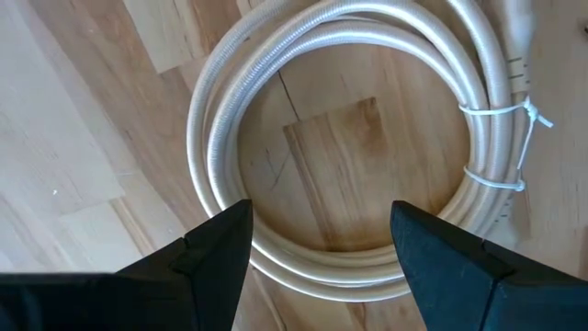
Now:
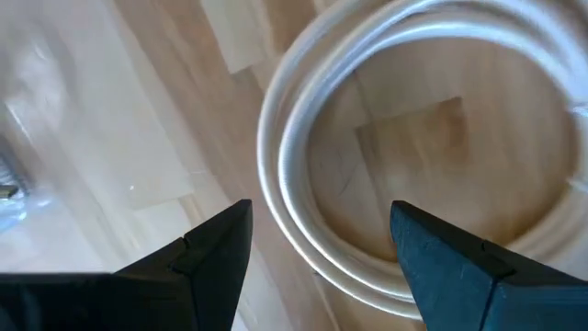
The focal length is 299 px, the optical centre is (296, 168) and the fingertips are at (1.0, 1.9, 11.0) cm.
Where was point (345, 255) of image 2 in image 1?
[280, 248]
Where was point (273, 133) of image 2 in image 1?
[202, 132]
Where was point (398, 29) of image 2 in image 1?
[314, 35]
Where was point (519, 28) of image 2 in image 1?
[415, 37]
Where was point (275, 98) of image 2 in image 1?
[202, 98]
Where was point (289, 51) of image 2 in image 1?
[214, 53]
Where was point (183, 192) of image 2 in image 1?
[113, 194]
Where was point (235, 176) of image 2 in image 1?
[168, 175]
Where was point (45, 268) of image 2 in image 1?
out of view
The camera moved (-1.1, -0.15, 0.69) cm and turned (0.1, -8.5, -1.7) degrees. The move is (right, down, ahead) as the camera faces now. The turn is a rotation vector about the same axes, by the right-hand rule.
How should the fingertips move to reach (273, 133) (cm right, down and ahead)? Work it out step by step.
Same point in image 1: (202, 132)
Lens distortion: small
Corrected for the turn = (202, 132) rotated by (-0.1, 8.5, 1.7) degrees = (250, 132)
Shift in x = 250 - 273 = -23 px
Pixels from centre = 250 - 296 = -46 px
Depth = (focal length * move right - pixels from centre * move ahead) / shift = (299 * (-1.1) - (-46) * 0.69) / (-23) = (-328.9 - (-31.74)) / (-23) = -297.16 / (-23) = 12.9 cm
Right of the camera = (x - centre x) * depth / focal length = (273 - 296) * 12.9 / 299 = -1.0 cm
Down from the camera = (y - centre y) * depth / focal length = (133 - 168) * 12.9 / 299 = -1.5 cm
Offset = (right, down, depth) - fingertips = (-1.0, -1.5, 12.9) - (1.0, 1.9, 11.0) = (-2.0, -3.4, 1.9) cm
Between the fingers? no
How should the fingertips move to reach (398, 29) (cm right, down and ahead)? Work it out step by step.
Same point in image 1: (314, 35)
Lens distortion: small
Corrected for the turn = (314, 35) rotated by (-0.1, 8.5, 1.7) degrees = (363, 34)
Shift in x = 363 - 398 = -35 px
Pixels from centre = 363 - 296 = 67 px
Depth = (focal length * move right - pixels from centre * move ahead) / shift = (299 * (-1.1) - 67 * 0.69) / (-35) = (-328.9 - 46.23) / (-35) = -375.13 / (-35) = 10.7 cm
Right of the camera = (x - centre x) * depth / focal length = (398 - 296) * 10.7 / 299 = 3.7 cm
Down from the camera = (y - centre y) * depth / focal length = (29 - 168) * 10.7 / 299 = -5.0 cm
Offset = (right, down, depth) - fingertips = (3.7, -5.0, 10.7) - (1.0, 1.9, 11.0) = (2.7, -6.9, -0.3) cm
Between the fingers? no
